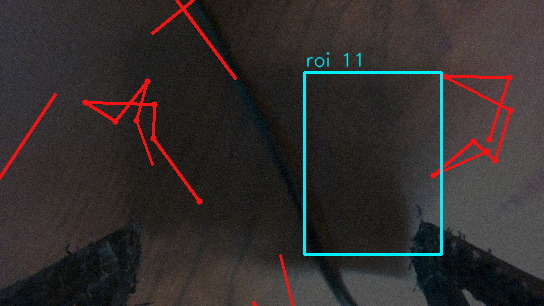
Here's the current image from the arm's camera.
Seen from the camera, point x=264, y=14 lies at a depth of 0.106 m.
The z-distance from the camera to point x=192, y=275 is 0.118 m.
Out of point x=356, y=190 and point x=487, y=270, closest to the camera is point x=487, y=270.
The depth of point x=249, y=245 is 0.113 m.
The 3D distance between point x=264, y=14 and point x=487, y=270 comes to 0.106 m.
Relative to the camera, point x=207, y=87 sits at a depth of 0.111 m.
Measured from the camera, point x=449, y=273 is 0.072 m away.
